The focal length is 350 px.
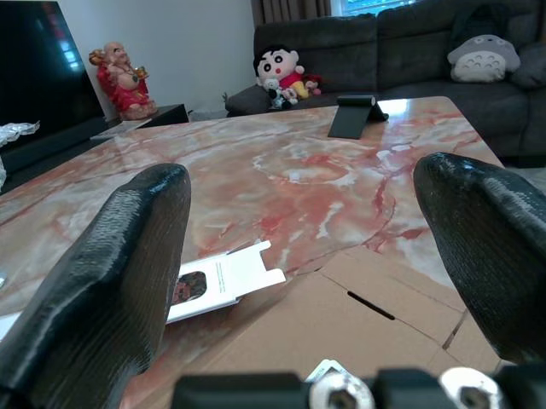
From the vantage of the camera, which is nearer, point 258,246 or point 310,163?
point 258,246

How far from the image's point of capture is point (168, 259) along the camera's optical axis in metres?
0.078

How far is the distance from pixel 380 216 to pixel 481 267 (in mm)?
294

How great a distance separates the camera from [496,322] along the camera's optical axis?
0.070m

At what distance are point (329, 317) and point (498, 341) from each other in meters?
0.176

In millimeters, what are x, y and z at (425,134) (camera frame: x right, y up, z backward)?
(242, 99, -542)

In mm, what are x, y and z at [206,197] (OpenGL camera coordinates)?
(-92, 0, -483)

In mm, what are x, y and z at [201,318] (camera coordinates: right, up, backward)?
(-56, -97, -276)

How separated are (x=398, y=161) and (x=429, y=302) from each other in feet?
0.886

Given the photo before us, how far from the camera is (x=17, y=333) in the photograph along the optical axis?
5.1cm

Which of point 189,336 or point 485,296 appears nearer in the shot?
point 485,296

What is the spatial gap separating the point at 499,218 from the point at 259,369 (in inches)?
7.24

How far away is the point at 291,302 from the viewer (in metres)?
0.253

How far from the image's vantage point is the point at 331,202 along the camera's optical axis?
1.323 feet

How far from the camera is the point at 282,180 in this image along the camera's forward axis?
485 mm

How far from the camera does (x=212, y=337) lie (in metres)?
0.256

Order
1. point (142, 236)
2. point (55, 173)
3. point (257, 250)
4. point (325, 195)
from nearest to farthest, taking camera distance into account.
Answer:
point (142, 236), point (257, 250), point (325, 195), point (55, 173)

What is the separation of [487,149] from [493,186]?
18.13 inches

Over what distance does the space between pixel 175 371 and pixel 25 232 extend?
0.389m

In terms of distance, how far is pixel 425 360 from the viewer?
0.657 ft

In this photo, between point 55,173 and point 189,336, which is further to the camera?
point 55,173

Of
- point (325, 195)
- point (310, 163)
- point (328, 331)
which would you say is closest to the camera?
point (328, 331)

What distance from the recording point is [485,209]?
0.068 m
